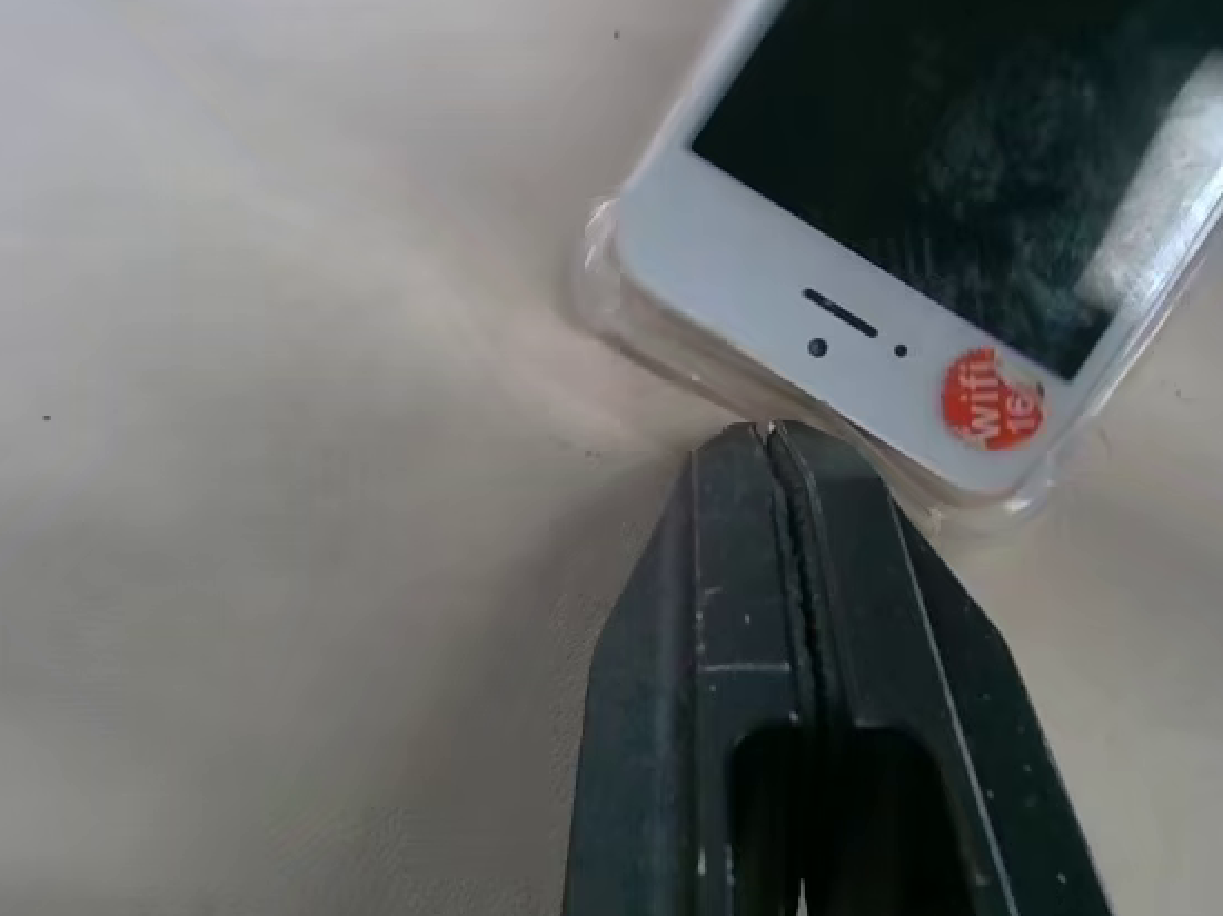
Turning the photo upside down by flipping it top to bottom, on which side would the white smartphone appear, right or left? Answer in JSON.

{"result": "right"}

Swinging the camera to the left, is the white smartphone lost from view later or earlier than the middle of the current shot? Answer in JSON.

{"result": "earlier"}

